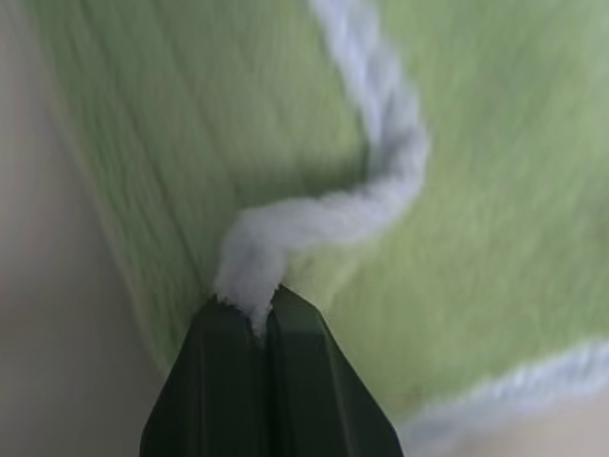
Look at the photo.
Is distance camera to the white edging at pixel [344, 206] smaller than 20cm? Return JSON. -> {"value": true}
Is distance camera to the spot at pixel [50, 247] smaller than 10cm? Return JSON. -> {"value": false}
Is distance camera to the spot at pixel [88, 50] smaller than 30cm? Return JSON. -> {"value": true}
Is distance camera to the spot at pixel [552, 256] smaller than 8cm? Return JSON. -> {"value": false}
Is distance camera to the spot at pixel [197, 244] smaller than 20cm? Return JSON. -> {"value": true}
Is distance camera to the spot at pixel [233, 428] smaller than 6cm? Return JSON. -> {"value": false}
